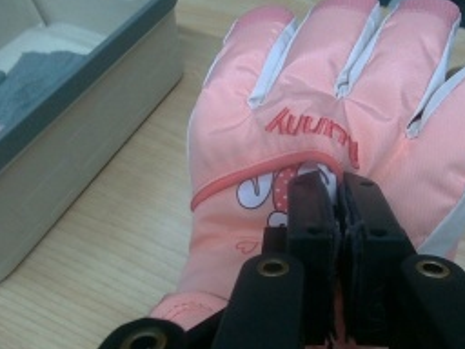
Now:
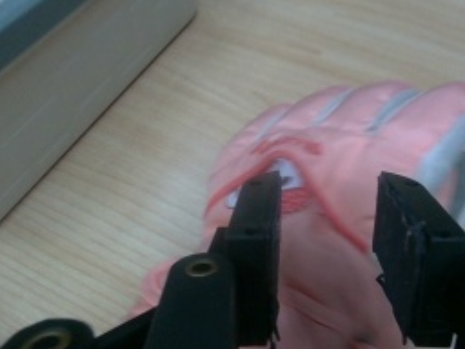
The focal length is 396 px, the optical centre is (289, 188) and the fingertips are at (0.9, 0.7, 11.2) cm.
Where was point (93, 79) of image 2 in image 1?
[96, 140]
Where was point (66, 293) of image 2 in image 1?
[76, 328]
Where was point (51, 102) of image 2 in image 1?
[62, 164]
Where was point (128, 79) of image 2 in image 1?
[124, 137]
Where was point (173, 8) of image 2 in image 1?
[164, 72]
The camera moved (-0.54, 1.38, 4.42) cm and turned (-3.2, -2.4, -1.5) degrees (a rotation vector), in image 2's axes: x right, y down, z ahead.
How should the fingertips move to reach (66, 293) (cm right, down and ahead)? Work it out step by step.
Same point in image 1: (76, 328)
Lens distortion: small
Corrected for the turn = (76, 328) rotated by (3.2, 2.4, 1.5) degrees = (97, 296)
Shift in x = 97 - 66 = 31 px
Pixels from centre = 97 - 289 = -192 px
Depth = (focal length * move right - pixels from centre * move ahead) / shift = (396 * (-0.54) - (-192) * 4.42) / 31 = (-213.84 - (-848.64)) / 31 = 634.8 / 31 = 20.5 cm
Right of the camera ≈ -11.7 cm
Down from the camera ≈ 5.5 cm
From the fingertips = (right, down, depth) - fingertips = (-11.7, 5.5, 20.5) - (0.9, 0.7, 11.2) = (-12.6, 4.8, 9.3) cm
Between the fingers? no
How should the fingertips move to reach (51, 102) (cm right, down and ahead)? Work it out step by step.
Same point in image 1: (62, 164)
Lens distortion: small
Corrected for the turn = (62, 164) rotated by (3.2, 2.4, 1.5) degrees = (83, 137)
Shift in y = 137 - 102 = 35 px
Pixels from centre = 137 - 188 = -51 px
Depth = (focal length * move down - pixels from centre * move ahead) / shift = (396 * 1.38 - (-51) * 4.42) / 35 = (546.48 - (-225.42)) / 35 = 771.9 / 35 = 22.1 cm
Right of the camera ≈ -13.5 cm
Down from the camera ≈ -4.8 cm
From the fingertips = (right, down, depth) - fingertips = (-13.5, -4.8, 22.1) - (0.9, 0.7, 11.2) = (-14.4, -5.5, 10.9) cm
Between the fingers? no
